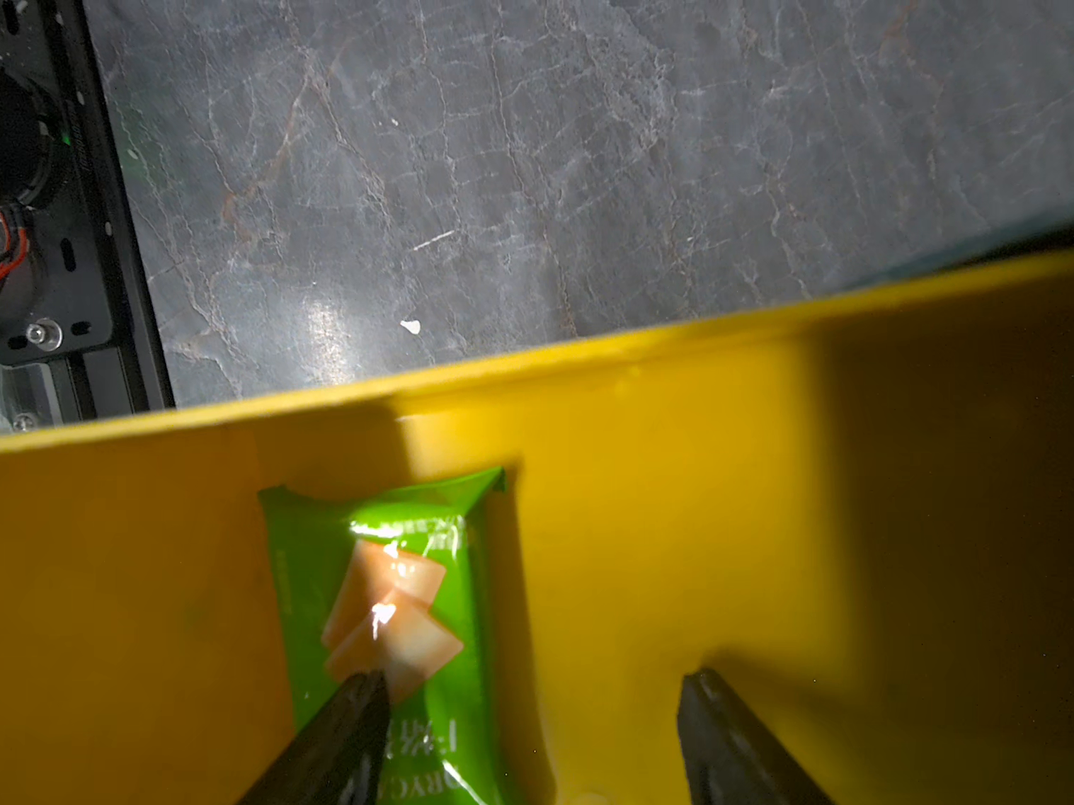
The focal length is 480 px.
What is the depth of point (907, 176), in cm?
24.2
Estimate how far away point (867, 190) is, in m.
0.243
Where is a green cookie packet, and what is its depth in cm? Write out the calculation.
Position in the image: (379, 564)
Edge pixels: (289, 676), (491, 656)
Apparent size = √((491 - 289)² + (676 - 656)²) = 203 px
Physical size ≈ 4.3 cm
Distance = focal length × physical size / apparent size = 480 × 4.3 / 203 = 10.2 cm
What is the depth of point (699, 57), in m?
0.240
